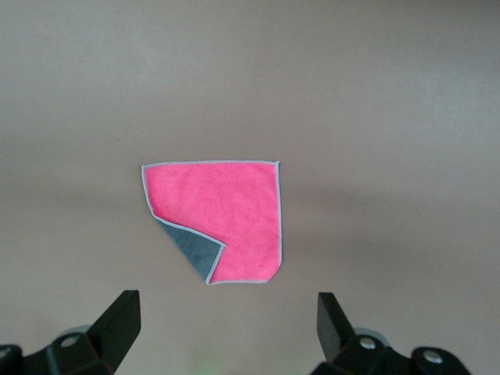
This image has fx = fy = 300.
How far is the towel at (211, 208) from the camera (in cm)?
58.1
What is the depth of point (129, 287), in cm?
58.8
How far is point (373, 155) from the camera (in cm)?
52.9
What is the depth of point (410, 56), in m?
0.491
